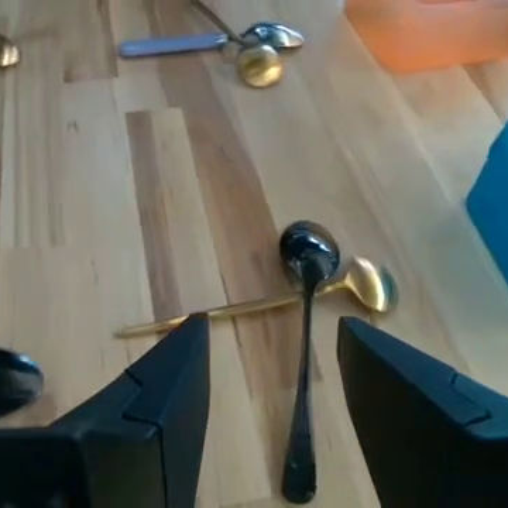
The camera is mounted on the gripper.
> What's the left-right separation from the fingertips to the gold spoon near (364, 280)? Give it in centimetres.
right: 6.5 cm
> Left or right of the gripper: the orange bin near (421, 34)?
right
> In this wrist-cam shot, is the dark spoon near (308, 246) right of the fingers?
yes
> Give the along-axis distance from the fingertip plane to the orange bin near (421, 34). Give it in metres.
roughly 0.334 m
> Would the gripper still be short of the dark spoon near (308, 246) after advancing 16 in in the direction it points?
no
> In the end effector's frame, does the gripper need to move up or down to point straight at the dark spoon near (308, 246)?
down
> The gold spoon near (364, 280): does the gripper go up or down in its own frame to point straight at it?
down
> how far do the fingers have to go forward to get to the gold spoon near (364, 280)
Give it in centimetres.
roughly 16.8 cm
